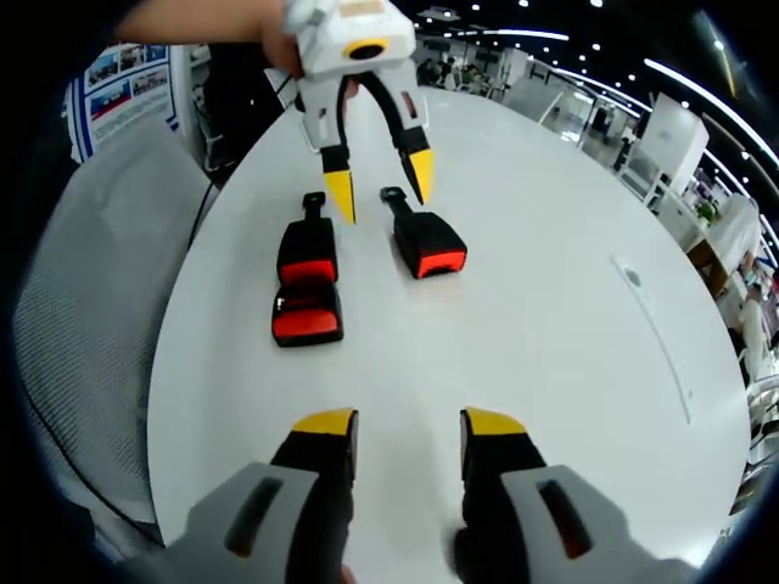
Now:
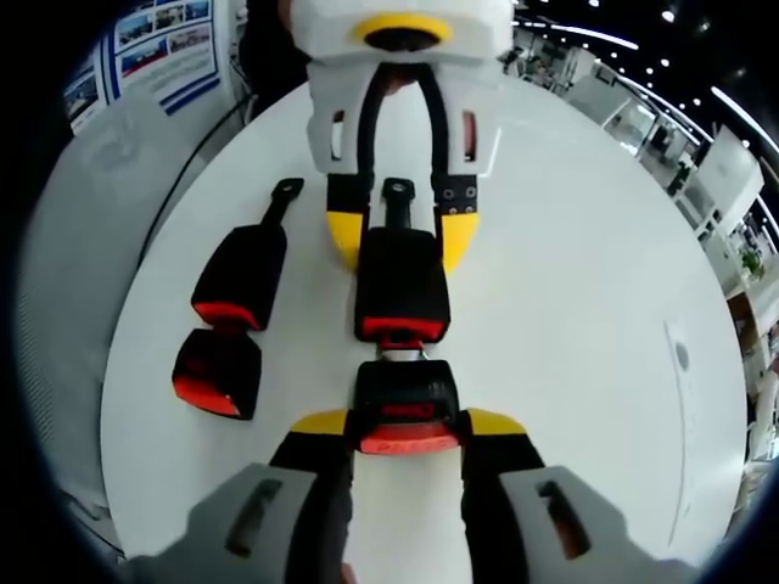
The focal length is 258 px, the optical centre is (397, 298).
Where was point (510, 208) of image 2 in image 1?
[475, 194]
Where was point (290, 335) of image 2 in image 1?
[355, 284]
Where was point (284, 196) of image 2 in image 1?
[314, 204]
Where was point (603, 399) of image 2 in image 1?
[575, 297]
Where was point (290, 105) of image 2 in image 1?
[274, 140]
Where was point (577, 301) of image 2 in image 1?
[536, 242]
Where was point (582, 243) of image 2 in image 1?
[531, 209]
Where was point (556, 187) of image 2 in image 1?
[505, 175]
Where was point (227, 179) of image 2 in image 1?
[249, 199]
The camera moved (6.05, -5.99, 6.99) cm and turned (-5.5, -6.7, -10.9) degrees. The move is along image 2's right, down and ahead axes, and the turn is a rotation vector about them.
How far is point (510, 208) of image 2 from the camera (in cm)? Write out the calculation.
Same point in image 1: (475, 194)
Lens distortion: too large to triangulate
Estimated depth ≈ 22.9 cm
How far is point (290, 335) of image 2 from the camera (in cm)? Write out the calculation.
Same point in image 1: (355, 284)
Lens distortion: too large to triangulate
Estimated depth ≈ 14.9 cm
